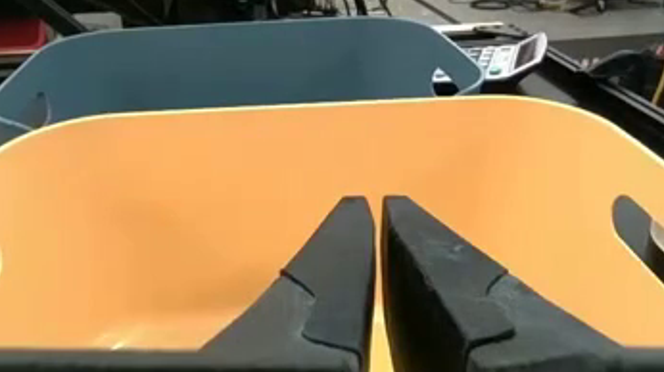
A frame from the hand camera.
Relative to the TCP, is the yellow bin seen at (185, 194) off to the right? No.
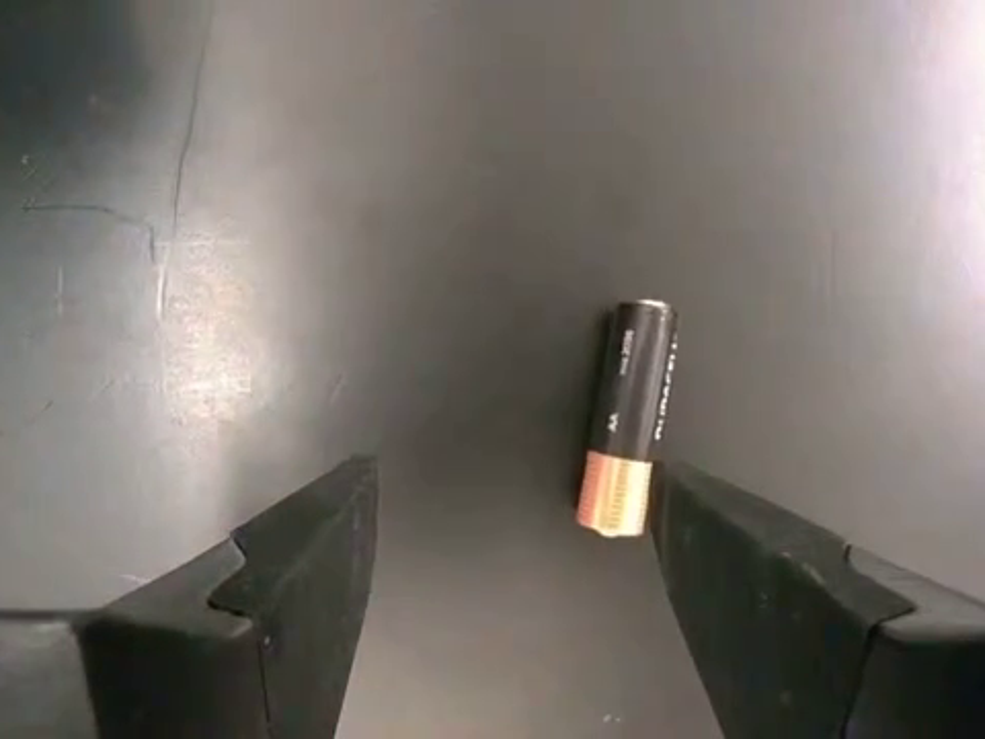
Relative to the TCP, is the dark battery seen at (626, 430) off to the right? Yes.
